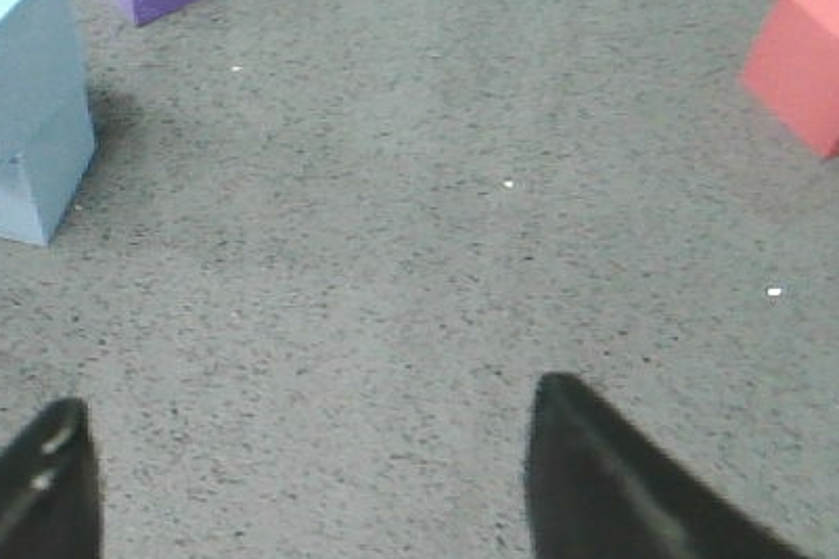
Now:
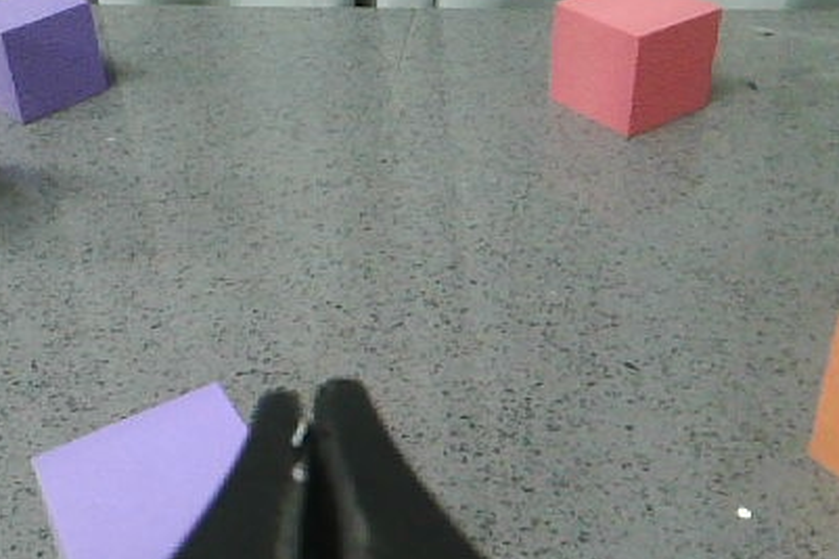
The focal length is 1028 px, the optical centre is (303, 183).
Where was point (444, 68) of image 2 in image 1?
[616, 8]
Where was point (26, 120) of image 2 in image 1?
[139, 23]
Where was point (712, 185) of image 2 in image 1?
out of view
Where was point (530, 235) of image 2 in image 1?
[709, 297]
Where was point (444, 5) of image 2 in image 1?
out of view
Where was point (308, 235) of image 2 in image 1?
[463, 257]
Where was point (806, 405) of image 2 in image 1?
out of view
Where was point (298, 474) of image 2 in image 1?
on the gripper
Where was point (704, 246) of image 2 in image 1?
out of view
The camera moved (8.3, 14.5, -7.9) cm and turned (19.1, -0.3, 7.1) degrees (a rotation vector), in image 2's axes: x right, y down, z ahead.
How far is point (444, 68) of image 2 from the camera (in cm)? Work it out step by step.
In image 1: (616, 8)
Lens distortion: small
Without the rotation = (616, 8) rotated by (-19.1, 0.3, -7.1) degrees = (617, 315)
Disparity in y = 315 − 68 = 247 px
Pixels from centre = 315 − 183 = 132 px
Depth = (focal length × move down − pixels from centre × move ahead) / disparity = (1028 × 14.5 − 132 × (-7.9)) / 247 = (14906 − (-1042.8)) / 247 = 15948.8 / 247 = 64.6 cm
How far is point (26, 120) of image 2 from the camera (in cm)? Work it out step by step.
In image 1: (139, 23)
Lens distortion: small
Without the rotation = (139, 23) rotated by (-19.1, 0.3, -7.1) degrees = (146, 390)
Disparity in y = 390 − 120 = 270 px
Pixels from centre = 390 − 183 = 207 px
Depth = (focal length × move down − pixels from centre × move ahead) / disparity = (1028 × 14.5 − 207 × (-7.9)) / 270 = (14906 − (-1635.3)) / 270 = 16541.3 / 270 = 61.3 cm
